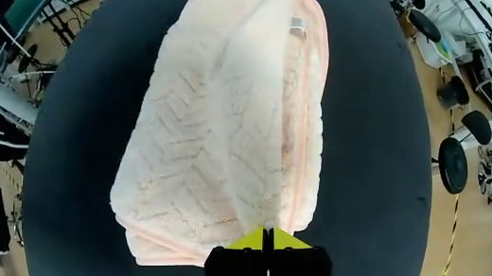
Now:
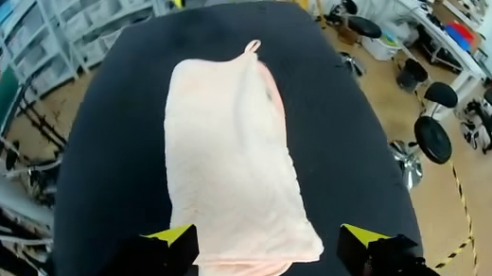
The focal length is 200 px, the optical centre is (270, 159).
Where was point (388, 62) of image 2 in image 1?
[434, 70]
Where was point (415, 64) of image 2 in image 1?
[461, 84]
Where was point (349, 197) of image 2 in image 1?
[368, 199]
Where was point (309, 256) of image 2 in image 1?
hidden
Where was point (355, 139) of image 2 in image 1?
[397, 131]
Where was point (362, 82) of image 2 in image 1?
hidden
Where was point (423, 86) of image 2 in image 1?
[460, 109]
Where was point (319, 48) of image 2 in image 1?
[382, 17]
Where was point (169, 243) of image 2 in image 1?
on the gripper
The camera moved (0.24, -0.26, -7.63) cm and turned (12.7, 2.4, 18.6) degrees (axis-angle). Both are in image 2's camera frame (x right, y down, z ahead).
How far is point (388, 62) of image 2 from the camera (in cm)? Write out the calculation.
Match in image 1: (434, 70)
Lens distortion: too large to triangulate
Estimated depth ≈ 172.5 cm
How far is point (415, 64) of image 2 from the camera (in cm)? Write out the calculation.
Match in image 1: (461, 84)
Lens distortion: too large to triangulate
Estimated depth ≈ 135.6 cm
